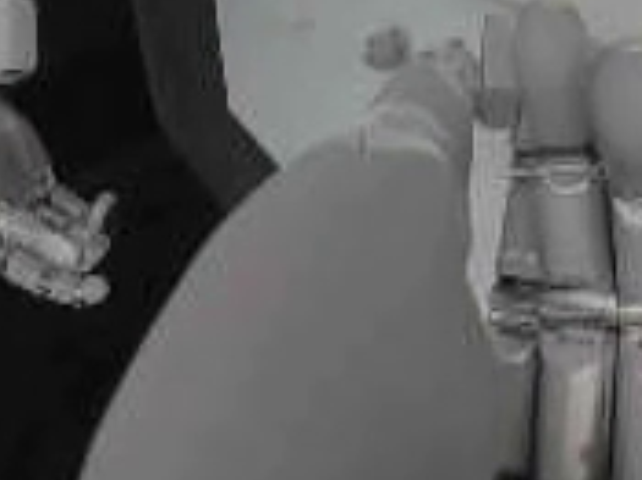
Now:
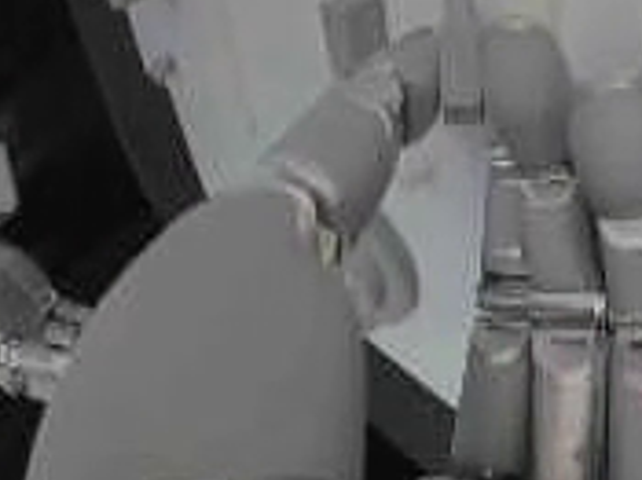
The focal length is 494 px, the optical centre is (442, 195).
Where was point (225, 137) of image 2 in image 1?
[268, 36]
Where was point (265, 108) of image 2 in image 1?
out of view
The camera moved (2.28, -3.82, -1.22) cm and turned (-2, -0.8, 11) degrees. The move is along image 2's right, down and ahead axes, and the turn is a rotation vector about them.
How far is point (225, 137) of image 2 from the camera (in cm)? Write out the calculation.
Same point in image 1: (268, 36)
Lens distortion: too large to triangulate
Depth by eye ≈ 30.9 cm
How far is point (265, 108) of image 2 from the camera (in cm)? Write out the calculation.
Same point in image 1: out of view, so can't triangulate
Depth by eye ≈ 24.7 cm
